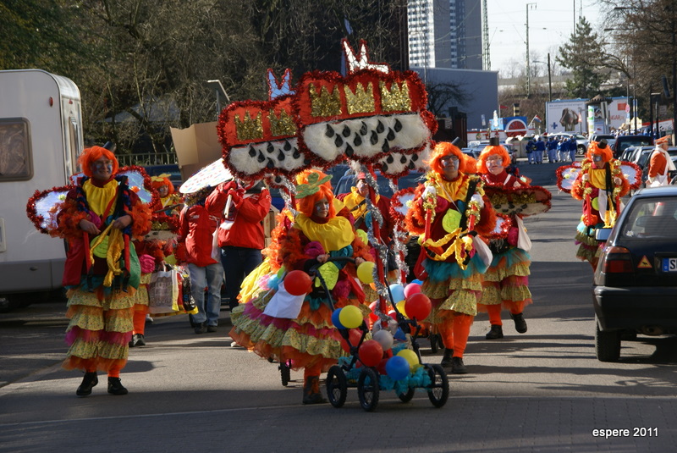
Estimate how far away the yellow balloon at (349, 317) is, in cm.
1396.8
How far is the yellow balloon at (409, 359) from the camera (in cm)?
1403.4
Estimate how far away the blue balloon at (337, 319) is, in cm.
1417.2
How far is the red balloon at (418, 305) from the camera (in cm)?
1436.9
